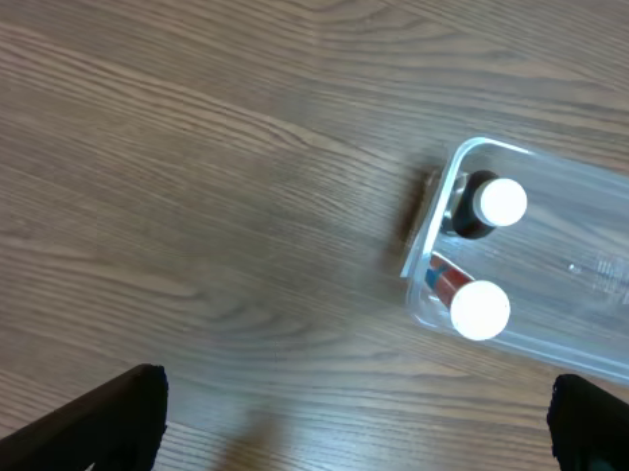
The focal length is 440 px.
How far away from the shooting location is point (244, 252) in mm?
386

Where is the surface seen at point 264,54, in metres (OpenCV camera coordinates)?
(-0.041, -0.153, 0.374)

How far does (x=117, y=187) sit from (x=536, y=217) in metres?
0.364

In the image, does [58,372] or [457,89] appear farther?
[58,372]

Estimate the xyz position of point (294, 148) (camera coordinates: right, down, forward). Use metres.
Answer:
(-0.016, -0.074, 0.378)

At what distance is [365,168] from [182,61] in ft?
0.584

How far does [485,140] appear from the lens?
368 mm

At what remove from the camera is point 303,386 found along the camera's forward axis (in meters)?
0.392

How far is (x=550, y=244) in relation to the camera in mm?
373

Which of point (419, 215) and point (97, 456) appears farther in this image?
point (419, 215)

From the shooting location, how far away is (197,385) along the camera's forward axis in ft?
1.298

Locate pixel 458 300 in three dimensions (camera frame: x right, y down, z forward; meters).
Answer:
(0.082, 0.037, 0.241)

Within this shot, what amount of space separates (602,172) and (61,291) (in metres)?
0.486

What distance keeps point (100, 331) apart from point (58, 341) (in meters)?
0.037

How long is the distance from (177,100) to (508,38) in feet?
0.949

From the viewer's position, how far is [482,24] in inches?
14.32

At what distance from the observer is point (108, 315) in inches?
15.55

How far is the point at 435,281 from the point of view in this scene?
11.28 inches

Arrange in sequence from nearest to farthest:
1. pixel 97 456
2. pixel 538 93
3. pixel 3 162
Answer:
pixel 97 456
pixel 538 93
pixel 3 162

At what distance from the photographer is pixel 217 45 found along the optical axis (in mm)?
375

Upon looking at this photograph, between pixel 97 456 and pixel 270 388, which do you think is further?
pixel 270 388

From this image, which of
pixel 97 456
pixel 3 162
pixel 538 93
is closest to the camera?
pixel 97 456

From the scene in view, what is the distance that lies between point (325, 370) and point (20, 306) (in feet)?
0.876
